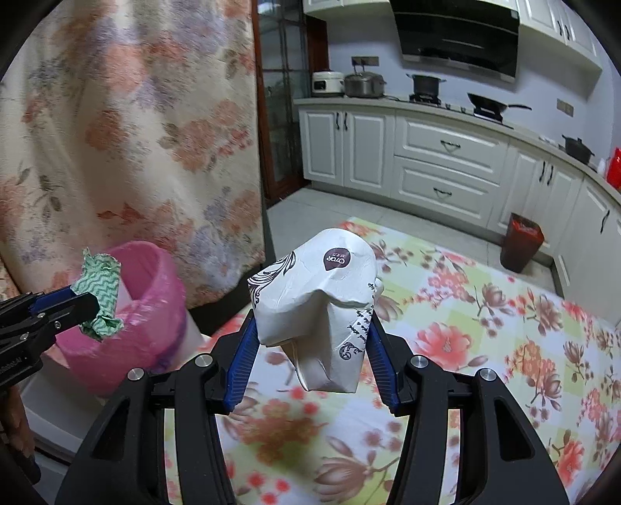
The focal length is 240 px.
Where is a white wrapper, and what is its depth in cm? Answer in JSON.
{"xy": [313, 298], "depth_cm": 10.0}
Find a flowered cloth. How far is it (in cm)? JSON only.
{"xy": [296, 446], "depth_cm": 17.4}
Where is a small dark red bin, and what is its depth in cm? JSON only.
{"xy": [516, 241], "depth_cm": 101.5}
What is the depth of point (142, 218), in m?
0.336
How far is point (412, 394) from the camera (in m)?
0.063
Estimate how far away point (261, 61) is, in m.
1.292
